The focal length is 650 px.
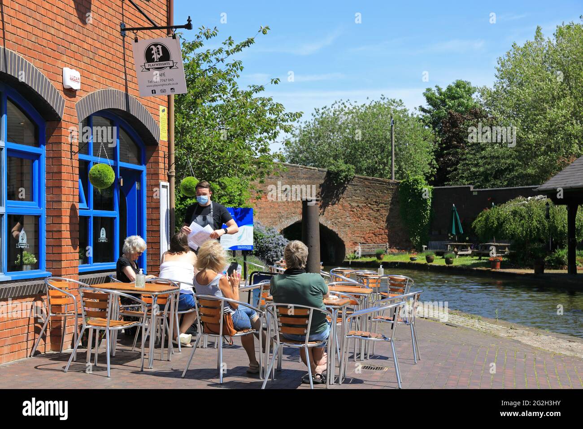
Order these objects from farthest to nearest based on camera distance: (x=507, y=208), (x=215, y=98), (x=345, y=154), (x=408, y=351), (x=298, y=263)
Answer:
(x=345, y=154), (x=507, y=208), (x=215, y=98), (x=408, y=351), (x=298, y=263)

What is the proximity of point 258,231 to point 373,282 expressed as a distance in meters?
12.0

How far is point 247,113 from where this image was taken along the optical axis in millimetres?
17359

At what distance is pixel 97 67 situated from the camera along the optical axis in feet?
25.7

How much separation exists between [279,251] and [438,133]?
35.4m

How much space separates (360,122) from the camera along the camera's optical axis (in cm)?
4559

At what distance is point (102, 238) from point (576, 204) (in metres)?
17.5

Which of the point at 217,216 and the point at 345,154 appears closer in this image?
the point at 217,216

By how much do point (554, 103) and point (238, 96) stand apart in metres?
24.8

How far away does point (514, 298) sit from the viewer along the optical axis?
16672mm

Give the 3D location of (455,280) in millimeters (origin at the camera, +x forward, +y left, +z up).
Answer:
(22438, -5653, -2275)

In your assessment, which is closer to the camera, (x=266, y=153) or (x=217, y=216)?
(x=217, y=216)

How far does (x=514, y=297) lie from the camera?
16.9 metres

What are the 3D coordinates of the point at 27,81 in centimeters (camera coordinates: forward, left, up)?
(647, 262, 132)

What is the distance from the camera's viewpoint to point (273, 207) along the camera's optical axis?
109 feet

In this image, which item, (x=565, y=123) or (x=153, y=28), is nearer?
(x=153, y=28)

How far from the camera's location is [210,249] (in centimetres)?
591

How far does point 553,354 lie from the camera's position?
777 centimetres

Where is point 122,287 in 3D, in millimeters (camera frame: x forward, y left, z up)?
(6516, 1691, -732)

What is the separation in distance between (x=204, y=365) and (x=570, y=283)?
16626mm

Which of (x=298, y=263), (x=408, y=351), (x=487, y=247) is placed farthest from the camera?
(x=487, y=247)

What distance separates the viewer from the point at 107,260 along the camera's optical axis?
335 inches

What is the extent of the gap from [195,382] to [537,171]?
114ft
